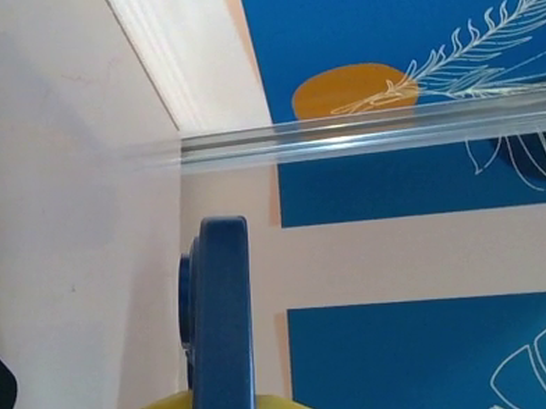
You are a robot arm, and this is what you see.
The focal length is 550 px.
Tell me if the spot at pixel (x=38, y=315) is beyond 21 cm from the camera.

Yes.

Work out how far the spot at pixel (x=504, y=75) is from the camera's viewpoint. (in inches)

Estimated at 27.5 in.

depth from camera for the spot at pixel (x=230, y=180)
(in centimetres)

The spot at pixel (x=230, y=180) sits about 77.1 cm away.

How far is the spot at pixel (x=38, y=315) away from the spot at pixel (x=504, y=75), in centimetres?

They're about 60.6 cm apart.

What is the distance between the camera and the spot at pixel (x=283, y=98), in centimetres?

70.6 cm from the camera.

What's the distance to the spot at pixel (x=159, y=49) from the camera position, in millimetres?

It's 604 mm away.

